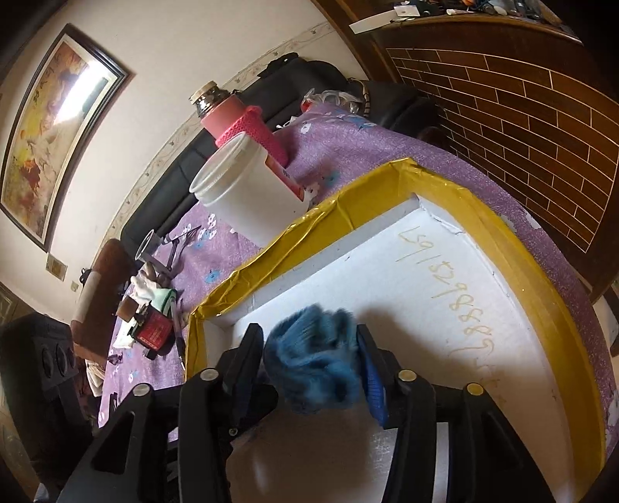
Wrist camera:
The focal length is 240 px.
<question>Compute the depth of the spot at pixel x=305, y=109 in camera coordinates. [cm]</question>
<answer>94 cm.</answer>
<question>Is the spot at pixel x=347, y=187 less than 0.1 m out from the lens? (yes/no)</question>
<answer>No.</answer>
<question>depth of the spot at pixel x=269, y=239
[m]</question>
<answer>0.25 m.</answer>
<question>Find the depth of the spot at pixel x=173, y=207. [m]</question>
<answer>1.33 m.</answer>
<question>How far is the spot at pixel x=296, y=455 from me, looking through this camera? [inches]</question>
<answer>5 in.</answer>
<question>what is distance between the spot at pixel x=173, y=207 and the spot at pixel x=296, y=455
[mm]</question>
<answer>1563 mm.</answer>
